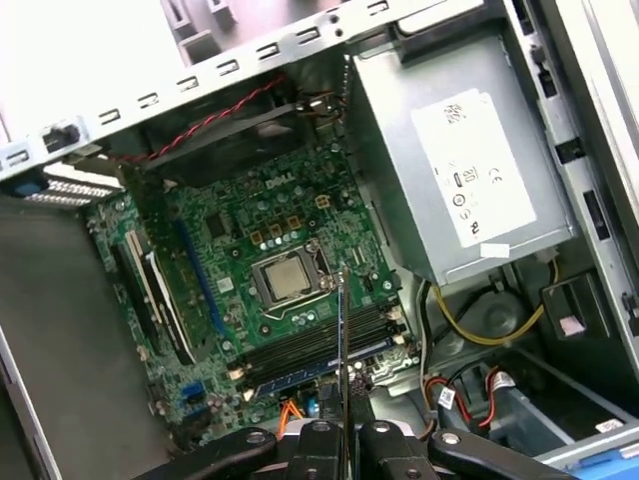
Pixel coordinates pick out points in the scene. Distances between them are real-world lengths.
distance from point (54, 288) to point (570, 44) is roughly 36.7 cm
Point (570, 44) appears at a camera distance of 19.2 cm.
The distance from the camera to point (54, 288) is 29.9 cm.
Ranking point (260, 62) and point (436, 308) by depth, the farther comes out as point (436, 308).
Point (604, 150) and point (260, 62) sit about 17.7 cm from each other.
Point (604, 150) has a depth from the camera of 19.3 cm.
